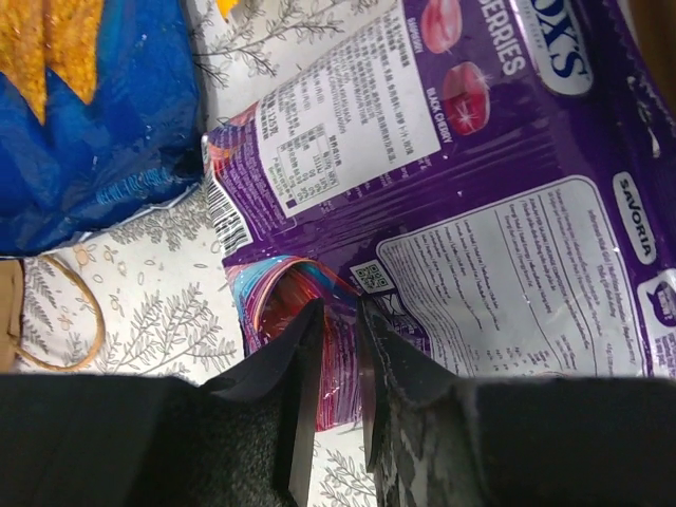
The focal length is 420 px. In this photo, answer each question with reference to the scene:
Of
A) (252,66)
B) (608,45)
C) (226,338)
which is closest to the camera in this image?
(608,45)

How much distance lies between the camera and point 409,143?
125mm

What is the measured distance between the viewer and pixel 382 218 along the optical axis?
0.136m

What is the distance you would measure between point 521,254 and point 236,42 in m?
0.144

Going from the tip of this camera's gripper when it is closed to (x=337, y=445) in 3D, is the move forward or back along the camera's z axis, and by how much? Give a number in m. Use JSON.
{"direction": "forward", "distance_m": 0.028}

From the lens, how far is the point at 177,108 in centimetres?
17.5

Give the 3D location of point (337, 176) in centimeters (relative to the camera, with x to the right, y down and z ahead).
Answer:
(-0.1, -2.7, 13.5)

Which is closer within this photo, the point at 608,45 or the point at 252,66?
the point at 608,45

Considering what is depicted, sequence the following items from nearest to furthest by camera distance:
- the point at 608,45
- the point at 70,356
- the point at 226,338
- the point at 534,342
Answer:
1. the point at 608,45
2. the point at 534,342
3. the point at 226,338
4. the point at 70,356

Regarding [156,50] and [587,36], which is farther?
[156,50]

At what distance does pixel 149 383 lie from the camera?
0.112ft

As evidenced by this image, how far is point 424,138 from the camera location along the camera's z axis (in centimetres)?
12.3

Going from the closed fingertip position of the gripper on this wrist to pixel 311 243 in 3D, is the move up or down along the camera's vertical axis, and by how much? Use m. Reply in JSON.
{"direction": "up", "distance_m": 0.024}

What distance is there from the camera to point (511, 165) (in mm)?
115

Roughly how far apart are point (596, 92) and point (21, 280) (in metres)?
0.335

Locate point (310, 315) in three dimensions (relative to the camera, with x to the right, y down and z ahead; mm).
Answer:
(-9, 17, 123)

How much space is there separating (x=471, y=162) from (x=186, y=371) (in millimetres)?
176

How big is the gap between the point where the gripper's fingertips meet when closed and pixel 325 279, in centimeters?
1.3

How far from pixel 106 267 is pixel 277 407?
22.7 cm

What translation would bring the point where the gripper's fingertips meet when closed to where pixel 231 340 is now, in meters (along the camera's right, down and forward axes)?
(-0.052, 0.021, 0.049)

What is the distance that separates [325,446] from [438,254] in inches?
4.07

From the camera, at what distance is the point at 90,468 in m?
0.030

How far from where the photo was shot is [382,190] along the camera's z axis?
13.2 centimetres

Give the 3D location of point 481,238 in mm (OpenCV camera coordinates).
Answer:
(42, -6, 126)

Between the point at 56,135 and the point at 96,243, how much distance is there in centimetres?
6.1

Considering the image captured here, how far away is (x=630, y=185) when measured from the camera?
0.114 metres

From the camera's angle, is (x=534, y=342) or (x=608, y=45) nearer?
(x=608, y=45)
